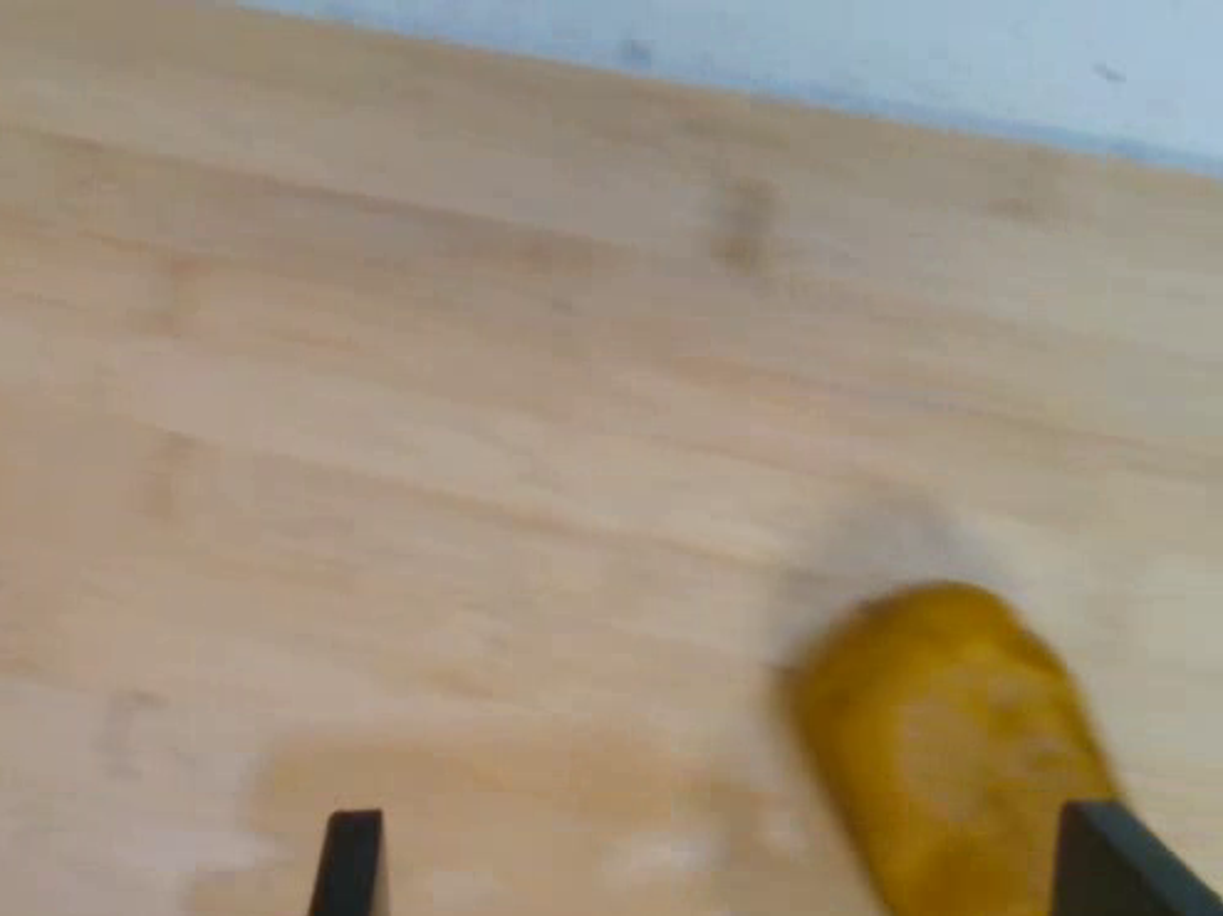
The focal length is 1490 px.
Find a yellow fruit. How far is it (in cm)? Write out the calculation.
Location: (946, 736)
Endpoints: (862, 852), (1091, 735)
Apparent size = √((1091 − 862)² + (852 − 735)²) = 257 px
Real size ≈ 5.5 cm
Depth = focal length × real size / apparent size = 1490 × 5.5 / 257 = 31.9 cm
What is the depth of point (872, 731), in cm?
33.5
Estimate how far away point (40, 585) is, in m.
0.400
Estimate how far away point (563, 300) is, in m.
0.393
